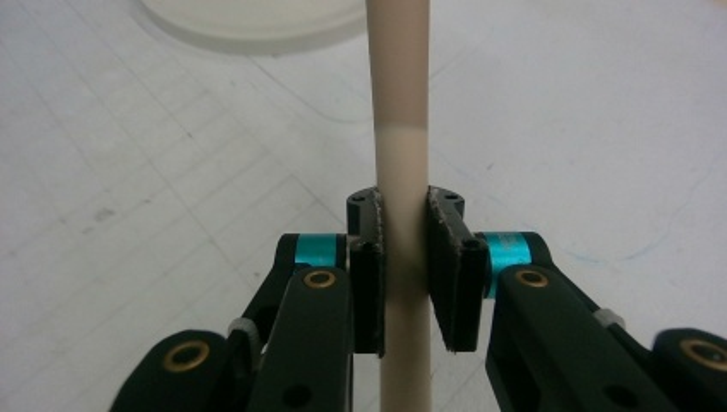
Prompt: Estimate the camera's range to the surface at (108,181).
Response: 18.1 centimeters

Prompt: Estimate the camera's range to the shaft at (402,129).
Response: 9.0 centimeters

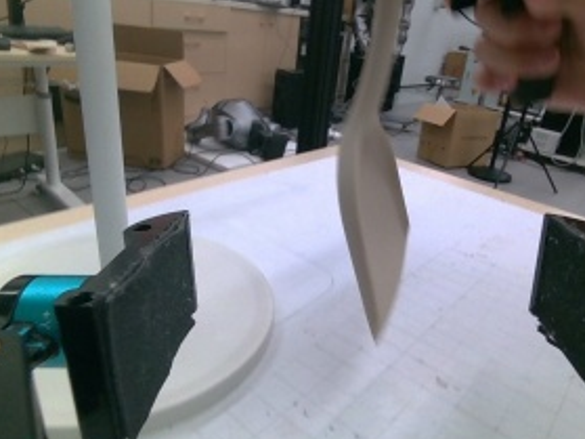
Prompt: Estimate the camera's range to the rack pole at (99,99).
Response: 24.6 centimeters

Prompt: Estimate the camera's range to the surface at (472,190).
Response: 65.2 centimeters

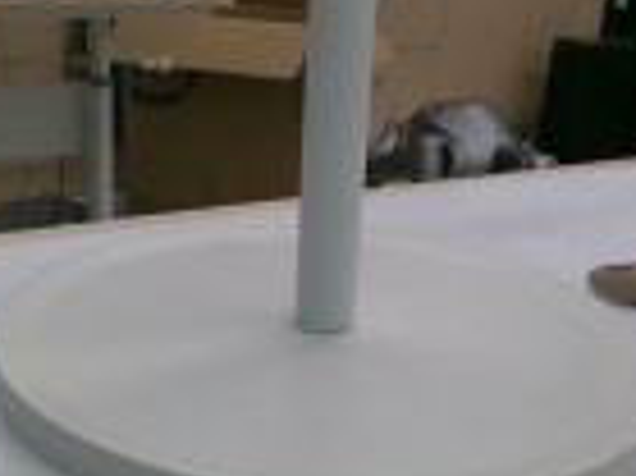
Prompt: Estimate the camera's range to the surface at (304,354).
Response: 29.4 centimeters

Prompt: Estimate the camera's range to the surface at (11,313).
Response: 30.5 centimeters

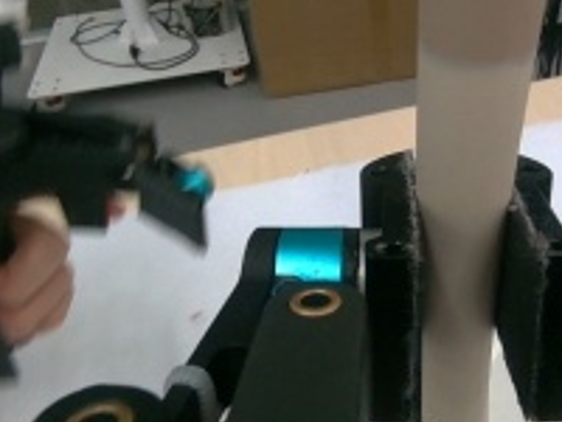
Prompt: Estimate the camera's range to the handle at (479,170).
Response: 7.9 centimeters

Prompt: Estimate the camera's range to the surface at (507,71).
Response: 7.0 centimeters

